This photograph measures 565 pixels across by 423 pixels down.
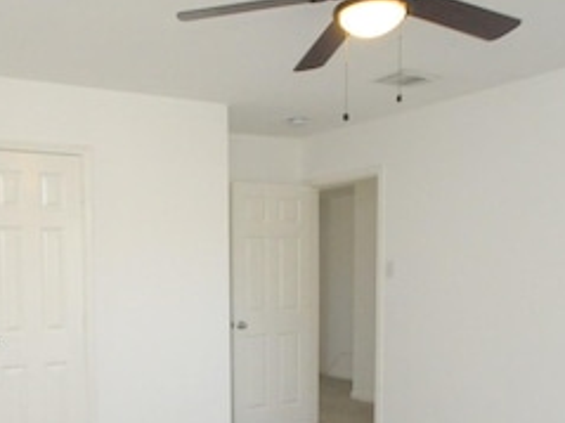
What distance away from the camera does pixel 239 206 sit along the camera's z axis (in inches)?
205

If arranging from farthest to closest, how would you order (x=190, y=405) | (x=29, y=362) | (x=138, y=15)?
(x=190, y=405) → (x=29, y=362) → (x=138, y=15)

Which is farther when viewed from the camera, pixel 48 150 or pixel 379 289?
pixel 379 289

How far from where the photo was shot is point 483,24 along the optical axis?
246 cm

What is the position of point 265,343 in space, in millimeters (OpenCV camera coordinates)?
(-162, 1108, 5243)

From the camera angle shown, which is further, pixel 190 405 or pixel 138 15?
pixel 190 405

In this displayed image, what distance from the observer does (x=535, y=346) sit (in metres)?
4.10

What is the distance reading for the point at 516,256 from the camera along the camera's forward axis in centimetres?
424

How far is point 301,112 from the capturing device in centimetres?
478

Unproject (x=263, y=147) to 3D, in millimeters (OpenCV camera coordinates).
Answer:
(-206, -497, 5517)

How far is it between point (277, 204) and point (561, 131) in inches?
83.2

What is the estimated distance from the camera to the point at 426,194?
4757 millimetres

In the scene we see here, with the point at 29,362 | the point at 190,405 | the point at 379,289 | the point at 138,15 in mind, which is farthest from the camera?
the point at 379,289

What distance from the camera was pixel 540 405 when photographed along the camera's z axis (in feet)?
13.2

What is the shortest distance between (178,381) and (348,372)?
385 centimetres

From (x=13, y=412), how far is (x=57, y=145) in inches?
62.5

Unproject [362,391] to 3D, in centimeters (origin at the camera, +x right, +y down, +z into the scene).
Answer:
(79, 189, 671)

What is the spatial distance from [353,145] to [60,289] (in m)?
2.66

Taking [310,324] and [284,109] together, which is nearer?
[284,109]

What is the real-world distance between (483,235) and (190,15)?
2.84 m

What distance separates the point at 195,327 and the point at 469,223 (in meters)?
1.90

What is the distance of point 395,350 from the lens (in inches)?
191

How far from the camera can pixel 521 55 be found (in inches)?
150
